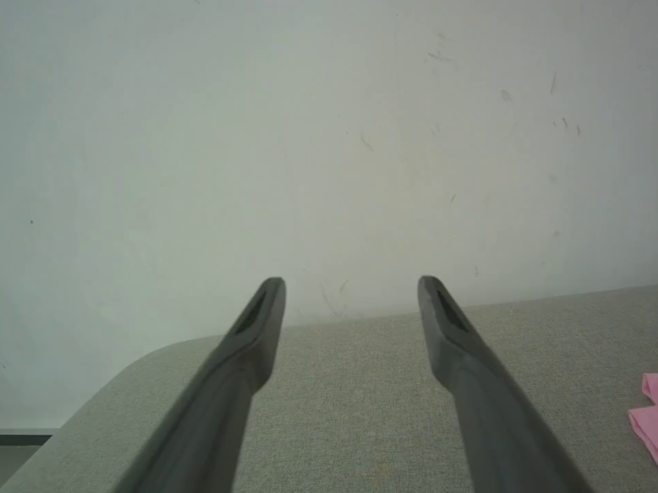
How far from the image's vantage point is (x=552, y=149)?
17.82 inches

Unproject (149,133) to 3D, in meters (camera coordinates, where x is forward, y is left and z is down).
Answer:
(0.566, 0.290, -0.182)

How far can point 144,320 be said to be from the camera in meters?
0.725

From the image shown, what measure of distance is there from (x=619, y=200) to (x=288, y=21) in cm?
55.0

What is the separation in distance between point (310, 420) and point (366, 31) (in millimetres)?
473

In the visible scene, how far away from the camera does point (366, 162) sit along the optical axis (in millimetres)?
515

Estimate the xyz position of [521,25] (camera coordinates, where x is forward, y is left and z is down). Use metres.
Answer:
(0.403, -0.250, -0.289)

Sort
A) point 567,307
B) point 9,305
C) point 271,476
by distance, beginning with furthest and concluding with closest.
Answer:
point 9,305
point 567,307
point 271,476

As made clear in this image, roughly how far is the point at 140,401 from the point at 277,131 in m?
0.397

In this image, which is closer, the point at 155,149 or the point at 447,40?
the point at 447,40

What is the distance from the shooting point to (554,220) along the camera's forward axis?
491 mm

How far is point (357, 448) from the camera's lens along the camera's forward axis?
0.849ft

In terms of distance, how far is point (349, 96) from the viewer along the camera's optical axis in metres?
0.481

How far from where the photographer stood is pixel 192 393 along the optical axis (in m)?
0.070

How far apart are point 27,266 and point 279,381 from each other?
2.203 feet

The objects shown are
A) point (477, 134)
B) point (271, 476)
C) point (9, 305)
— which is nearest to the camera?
point (271, 476)

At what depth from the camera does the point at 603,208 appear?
46.9 cm

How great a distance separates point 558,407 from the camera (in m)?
0.243

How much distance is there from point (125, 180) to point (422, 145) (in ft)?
1.650

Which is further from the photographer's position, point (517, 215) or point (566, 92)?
point (517, 215)

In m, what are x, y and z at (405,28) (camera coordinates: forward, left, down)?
(0.433, -0.101, -0.293)

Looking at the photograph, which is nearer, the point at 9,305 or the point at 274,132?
the point at 274,132

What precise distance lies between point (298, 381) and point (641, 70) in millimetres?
587
